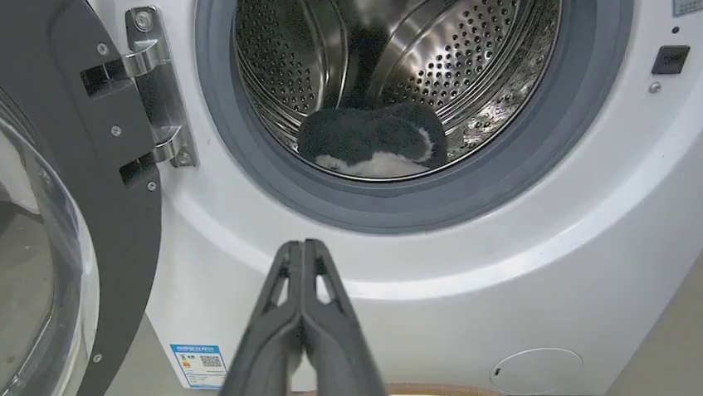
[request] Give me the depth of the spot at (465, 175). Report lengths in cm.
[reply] 44.9 centimeters or so.
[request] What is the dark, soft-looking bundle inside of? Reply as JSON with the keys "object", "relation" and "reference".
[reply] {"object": "dark bundle", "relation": "in", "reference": "washing machine drum"}
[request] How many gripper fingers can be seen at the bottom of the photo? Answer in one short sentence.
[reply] There are two gripper fingers.
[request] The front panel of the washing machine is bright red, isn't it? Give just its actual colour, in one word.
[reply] White
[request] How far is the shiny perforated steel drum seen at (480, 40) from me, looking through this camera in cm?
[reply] Roughly 67.0 centimeters from the viewpoint.
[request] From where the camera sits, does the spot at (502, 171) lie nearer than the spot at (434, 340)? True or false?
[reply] True.
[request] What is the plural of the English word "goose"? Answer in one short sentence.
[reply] The plural of "goose" is "geese".
